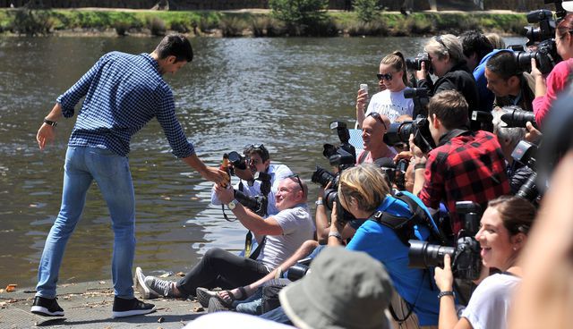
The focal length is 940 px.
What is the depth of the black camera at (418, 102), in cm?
630.9
